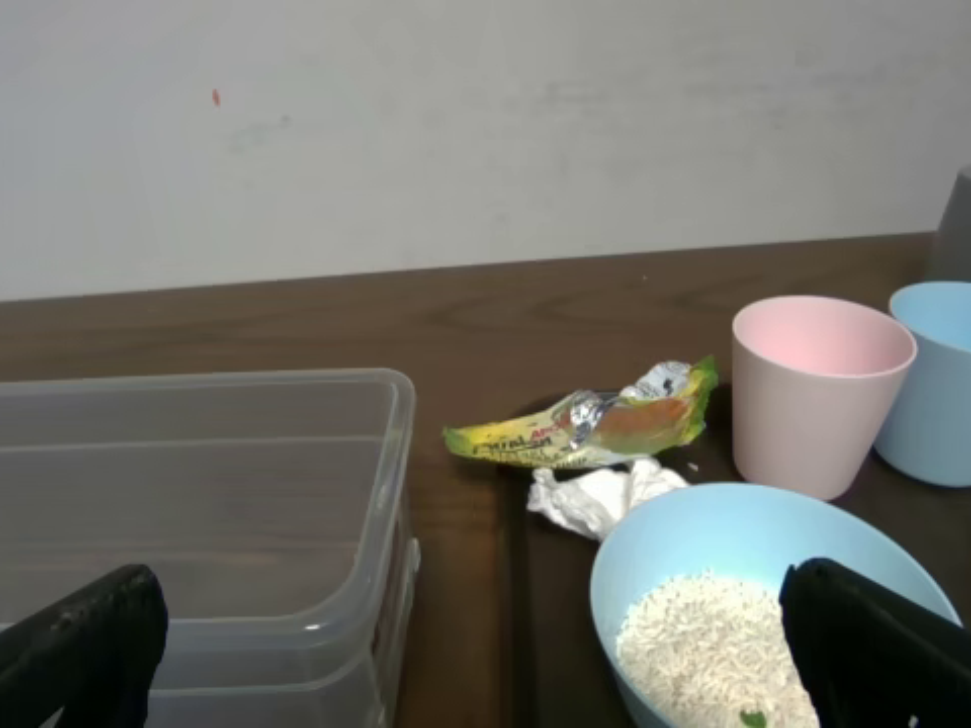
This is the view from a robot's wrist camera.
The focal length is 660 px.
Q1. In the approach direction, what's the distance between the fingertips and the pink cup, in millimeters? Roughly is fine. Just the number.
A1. 224

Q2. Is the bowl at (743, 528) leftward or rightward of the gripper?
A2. right

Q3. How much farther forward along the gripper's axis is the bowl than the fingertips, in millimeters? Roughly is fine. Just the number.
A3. 140

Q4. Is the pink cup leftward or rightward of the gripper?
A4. right

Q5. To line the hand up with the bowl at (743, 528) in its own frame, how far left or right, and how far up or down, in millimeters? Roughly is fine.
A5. right 110; down 105

